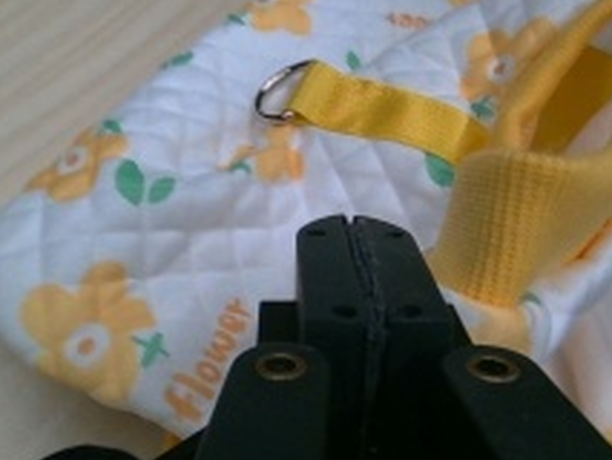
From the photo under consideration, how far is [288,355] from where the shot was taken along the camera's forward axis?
0.236 feet

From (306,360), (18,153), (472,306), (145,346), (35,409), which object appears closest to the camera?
(306,360)

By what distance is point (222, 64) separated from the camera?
0.595ft

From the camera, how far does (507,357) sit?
7.2cm

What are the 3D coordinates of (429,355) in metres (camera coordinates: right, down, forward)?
(0.015, 0.015, 0.077)

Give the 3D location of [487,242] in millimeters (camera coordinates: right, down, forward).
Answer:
(29, 2, 99)

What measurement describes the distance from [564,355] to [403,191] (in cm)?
7.7

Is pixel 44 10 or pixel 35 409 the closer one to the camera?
pixel 35 409

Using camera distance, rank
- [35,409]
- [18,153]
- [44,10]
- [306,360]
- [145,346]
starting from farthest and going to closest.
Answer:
[44,10] → [18,153] → [35,409] → [145,346] → [306,360]

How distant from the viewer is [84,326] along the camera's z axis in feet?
0.44

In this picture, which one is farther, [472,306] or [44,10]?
[44,10]

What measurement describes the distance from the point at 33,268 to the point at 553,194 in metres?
0.11

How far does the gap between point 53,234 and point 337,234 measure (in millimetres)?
75

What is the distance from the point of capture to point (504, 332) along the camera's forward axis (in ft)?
0.33

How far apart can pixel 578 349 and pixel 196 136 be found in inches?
5.08

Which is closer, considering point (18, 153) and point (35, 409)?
point (35, 409)

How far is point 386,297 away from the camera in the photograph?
0.266 ft

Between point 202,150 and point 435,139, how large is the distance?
2.35 inches

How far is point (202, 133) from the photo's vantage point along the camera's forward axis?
0.16m

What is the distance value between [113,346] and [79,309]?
1.1 centimetres

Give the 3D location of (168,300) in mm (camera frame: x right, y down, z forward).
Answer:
(-31, 16, 138)

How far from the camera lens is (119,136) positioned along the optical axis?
0.15m

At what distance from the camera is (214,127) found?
166 millimetres
